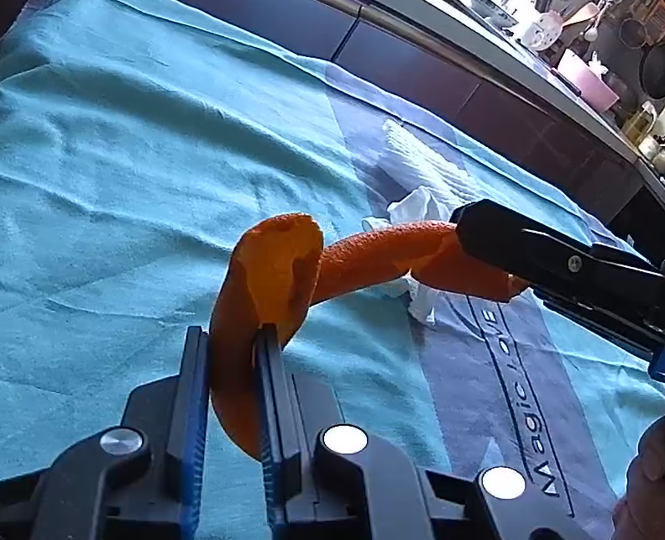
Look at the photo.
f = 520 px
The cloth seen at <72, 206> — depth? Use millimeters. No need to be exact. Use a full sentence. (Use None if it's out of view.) The camera sees the cloth seen at <72, 206> at a depth of 193 mm.
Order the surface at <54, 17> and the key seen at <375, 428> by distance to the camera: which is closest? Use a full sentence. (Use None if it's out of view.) None
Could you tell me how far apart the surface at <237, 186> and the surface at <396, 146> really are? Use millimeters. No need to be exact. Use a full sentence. The direct distance between the surface at <237, 186> and the surface at <396, 146> works out to 157 mm.
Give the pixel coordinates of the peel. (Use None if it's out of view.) <358, 256>
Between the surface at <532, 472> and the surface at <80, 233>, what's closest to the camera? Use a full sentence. The surface at <532, 472> and the surface at <80, 233> differ in depth, and the closer of them is the surface at <80, 233>.
